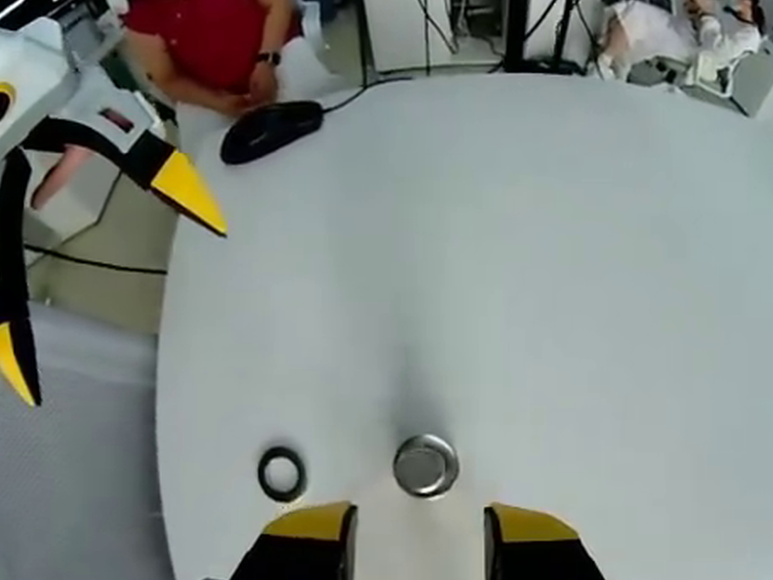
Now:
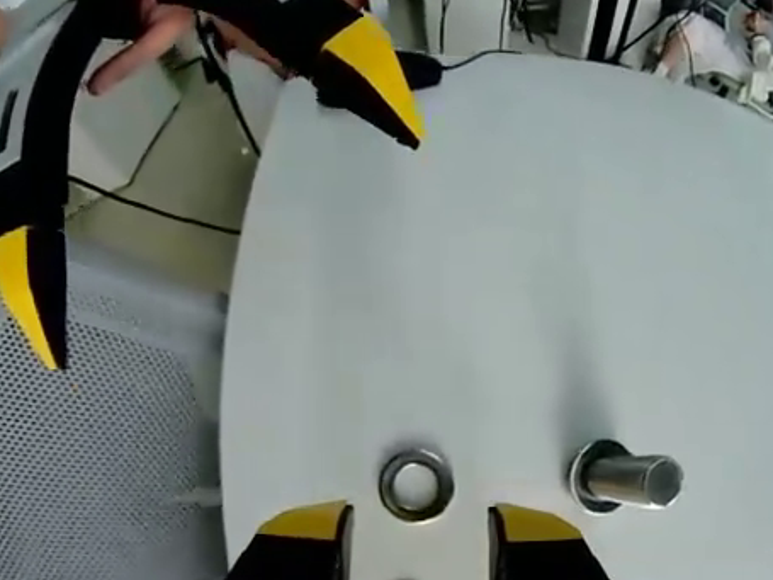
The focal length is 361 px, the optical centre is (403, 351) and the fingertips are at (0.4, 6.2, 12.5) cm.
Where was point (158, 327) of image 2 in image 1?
[104, 366]
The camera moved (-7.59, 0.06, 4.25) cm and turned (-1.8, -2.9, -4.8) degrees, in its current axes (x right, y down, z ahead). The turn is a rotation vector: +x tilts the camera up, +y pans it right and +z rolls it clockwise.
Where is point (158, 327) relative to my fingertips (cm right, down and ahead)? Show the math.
Match in image 1: (104, 366)
Lens distortion: too large to triangulate
Estimated depth: about 18.1 cm
Right of the camera: about -14.8 cm
Down from the camera: about -1.5 cm
Offset = (right, down, depth) - fingertips = (-14.8, -1.5, 18.1) - (0.4, 6.2, 12.5) = (-15.2, -7.7, 5.6) cm
Is that point where the fingertips would close? no
